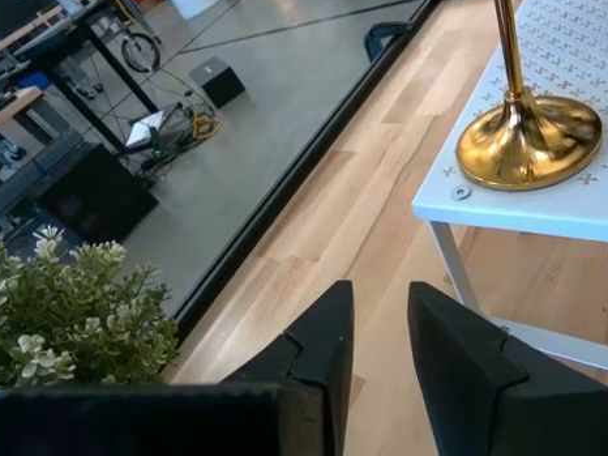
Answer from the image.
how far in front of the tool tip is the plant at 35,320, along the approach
12.0 cm

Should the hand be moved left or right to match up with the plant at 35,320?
Left

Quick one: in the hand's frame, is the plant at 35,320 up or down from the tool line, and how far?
8.4 cm down

